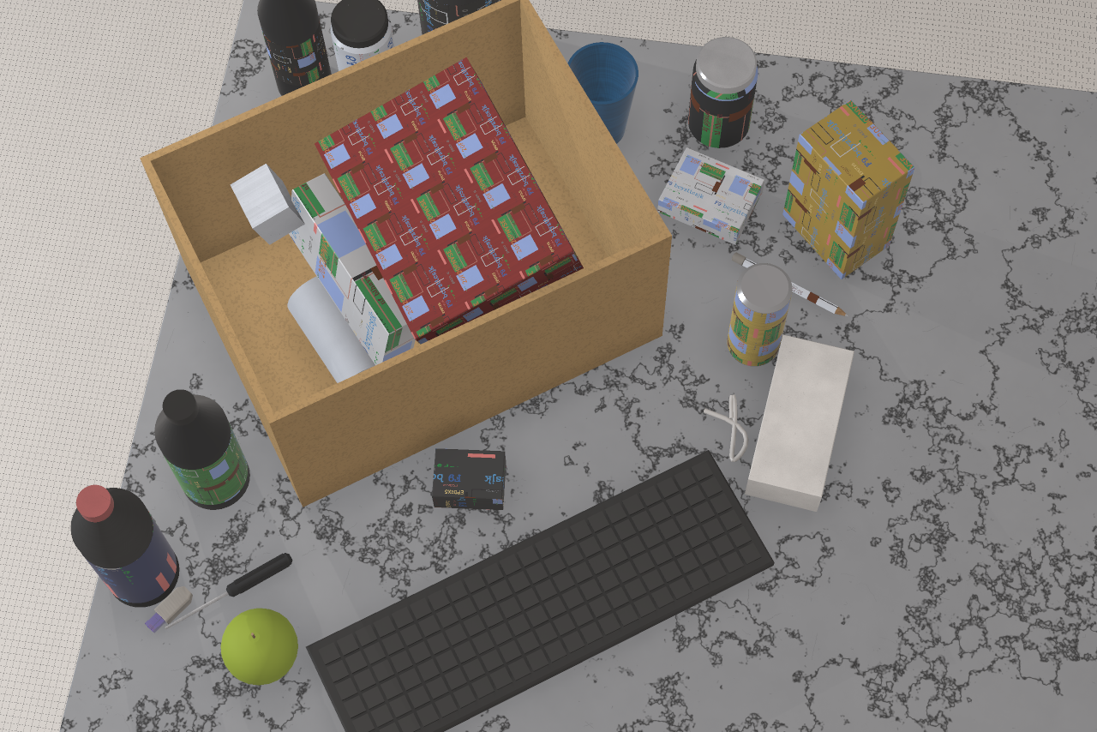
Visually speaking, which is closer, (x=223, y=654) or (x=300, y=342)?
(x=223, y=654)

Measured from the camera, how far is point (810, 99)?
203.7cm

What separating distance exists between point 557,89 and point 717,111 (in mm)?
188

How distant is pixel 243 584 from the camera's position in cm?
181.7

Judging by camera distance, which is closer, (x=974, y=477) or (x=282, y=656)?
(x=282, y=656)

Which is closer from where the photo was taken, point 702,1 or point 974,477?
point 974,477

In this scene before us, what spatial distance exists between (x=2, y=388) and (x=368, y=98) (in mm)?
964

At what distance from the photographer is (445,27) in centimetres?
182.0

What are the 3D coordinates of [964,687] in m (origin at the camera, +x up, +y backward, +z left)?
(-0.301, -1.780, -0.390)

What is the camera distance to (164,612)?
180.7cm

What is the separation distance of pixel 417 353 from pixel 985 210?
2.170 feet

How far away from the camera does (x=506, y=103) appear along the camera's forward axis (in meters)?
1.988

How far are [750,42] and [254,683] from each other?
4.594 feet

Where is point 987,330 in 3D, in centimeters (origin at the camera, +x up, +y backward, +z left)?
(3.6, -192.6, -44.5)

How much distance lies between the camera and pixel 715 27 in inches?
109.96

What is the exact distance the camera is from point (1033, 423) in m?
1.885

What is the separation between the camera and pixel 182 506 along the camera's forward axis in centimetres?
186.3
